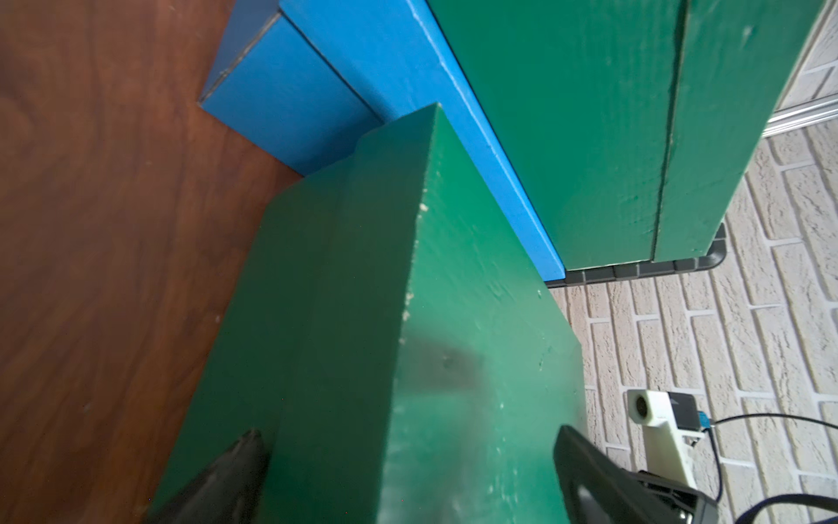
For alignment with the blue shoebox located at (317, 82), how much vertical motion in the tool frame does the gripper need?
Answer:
9.8 centimeters up
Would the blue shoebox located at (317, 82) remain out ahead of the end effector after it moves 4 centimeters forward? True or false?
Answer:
true
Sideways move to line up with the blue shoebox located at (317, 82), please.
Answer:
4.1 centimeters left
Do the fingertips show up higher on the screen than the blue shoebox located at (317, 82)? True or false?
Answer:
false
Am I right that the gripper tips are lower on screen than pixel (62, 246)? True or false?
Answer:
true
